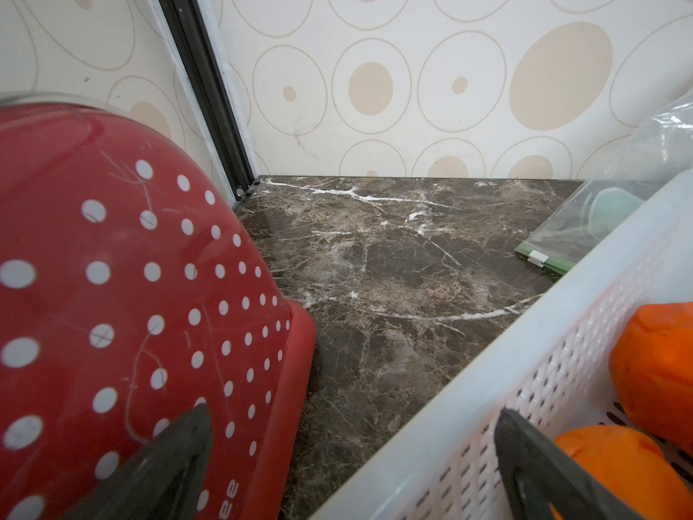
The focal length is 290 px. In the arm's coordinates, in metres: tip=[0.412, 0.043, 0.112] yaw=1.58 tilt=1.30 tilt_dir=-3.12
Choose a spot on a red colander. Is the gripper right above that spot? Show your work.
Red colander: at (94, 293)
Spot straight below the gripper: (364, 498)
Error right in the picture ≈ -0.068 m
Error up in the picture ≈ 0.018 m
Picture right, in the arm's axes = (cos(yaw), sin(yaw)) = (cos(1.58), sin(1.58)) = (-0.009, 1.000)
Picture up, in the arm's axes = (-sin(yaw), cos(yaw)) = (-1.000, -0.009)
Move = error right * picture right + error up * picture up = -0.068 * (-0.009, 1.000) + 0.018 * (-1.000, -0.009) = (-0.017, -0.068) m
New position = tip + move = (0.412, 0.043) + (-0.017, -0.068) = (0.395, -0.025) m
Distance to move = sqrt((-0.017)^2 + (-0.068)^2) = 0.070 m
Lined up (within 0.02 m)? 0.070 >= 0.02, so no
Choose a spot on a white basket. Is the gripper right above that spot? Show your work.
White basket: at (523, 343)
Spot straight below the gripper: (364, 498)
Error right in the picture ≈ 0.072 m
Error up in the picture ≈ 0.031 m
Picture right, in the arm's axes = (cos(yaw), sin(yaw)) = (cos(1.58), sin(1.58)) = (-0.009, 1.000)
Picture up, in the arm's axes = (-sin(yaw), cos(yaw)) = (-1.000, -0.009)
Move = error right * picture right + error up * picture up = 0.072 * (-0.009, 1.000) + 0.031 * (-1.000, -0.009) = (-0.032, 0.072) m
New position = tip + move = (0.412, 0.043) + (-0.032, 0.072) = (0.380, 0.115) m
Distance to move = sqrt((-0.032)^2 + 0.072^2) = 0.079 m
Lined up (within 0.02 m)? 0.079 >= 0.02, so no
